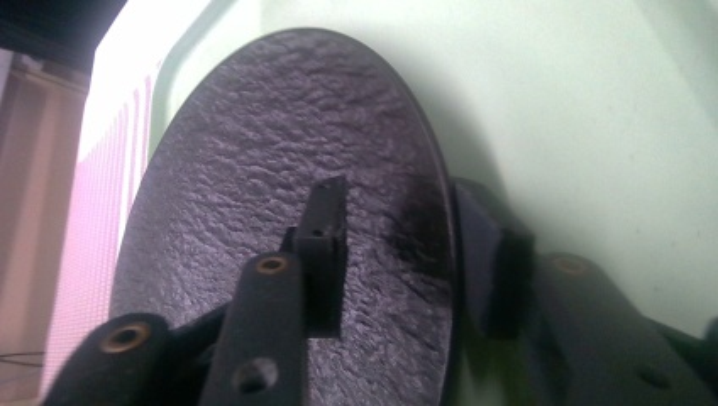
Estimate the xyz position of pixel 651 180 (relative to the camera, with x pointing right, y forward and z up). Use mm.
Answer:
(69, 85, 5)

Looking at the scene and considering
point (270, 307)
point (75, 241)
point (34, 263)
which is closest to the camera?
point (270, 307)

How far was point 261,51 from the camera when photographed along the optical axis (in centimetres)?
17.4

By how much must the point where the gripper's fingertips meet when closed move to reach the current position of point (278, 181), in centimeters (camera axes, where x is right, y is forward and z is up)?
(-4.4, 4.3, 1.5)

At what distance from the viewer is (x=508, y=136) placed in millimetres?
109

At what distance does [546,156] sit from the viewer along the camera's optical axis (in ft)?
0.331

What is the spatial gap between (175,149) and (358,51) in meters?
0.126

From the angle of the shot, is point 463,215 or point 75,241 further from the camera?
point 75,241

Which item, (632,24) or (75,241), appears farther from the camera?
(75,241)

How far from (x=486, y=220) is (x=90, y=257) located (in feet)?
1.111

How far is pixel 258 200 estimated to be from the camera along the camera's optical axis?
16.2 cm

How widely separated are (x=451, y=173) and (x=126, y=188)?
11.11 inches

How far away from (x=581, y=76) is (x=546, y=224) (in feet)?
0.142

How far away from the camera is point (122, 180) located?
0.302 metres

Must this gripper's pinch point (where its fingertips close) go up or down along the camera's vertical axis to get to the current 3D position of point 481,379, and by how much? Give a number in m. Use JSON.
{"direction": "down", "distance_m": 0.034}

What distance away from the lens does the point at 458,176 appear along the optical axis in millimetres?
102

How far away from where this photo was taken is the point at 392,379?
9.0 centimetres

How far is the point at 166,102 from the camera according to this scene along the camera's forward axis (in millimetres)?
274

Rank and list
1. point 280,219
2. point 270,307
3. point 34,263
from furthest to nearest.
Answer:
point 34,263 > point 280,219 > point 270,307

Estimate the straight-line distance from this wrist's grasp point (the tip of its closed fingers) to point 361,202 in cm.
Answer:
1.2

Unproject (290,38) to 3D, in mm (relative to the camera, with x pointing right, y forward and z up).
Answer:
(-30, 165, 74)

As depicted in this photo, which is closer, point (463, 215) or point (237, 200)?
point (463, 215)

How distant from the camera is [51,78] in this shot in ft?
3.969

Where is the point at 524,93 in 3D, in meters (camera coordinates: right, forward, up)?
(0.050, 0.110, 0.033)

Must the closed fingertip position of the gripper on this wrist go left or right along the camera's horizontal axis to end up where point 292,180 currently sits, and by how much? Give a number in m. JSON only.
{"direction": "left", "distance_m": 0.037}

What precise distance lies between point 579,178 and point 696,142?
24mm

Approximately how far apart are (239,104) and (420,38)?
0.091m
